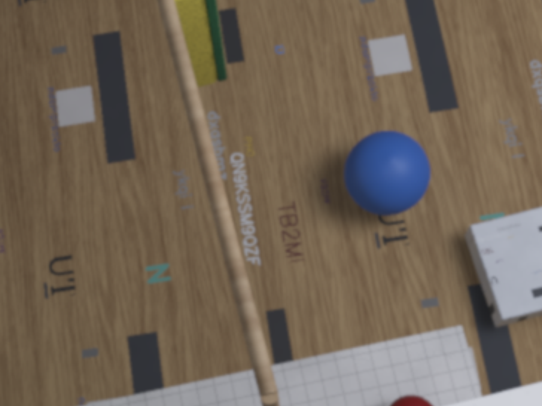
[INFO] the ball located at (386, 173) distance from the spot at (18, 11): 36.8cm.
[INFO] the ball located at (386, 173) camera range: 81.1cm.
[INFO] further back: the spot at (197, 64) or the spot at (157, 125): The spot at (157, 125).
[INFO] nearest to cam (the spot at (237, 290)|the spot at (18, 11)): The spot at (237, 290).
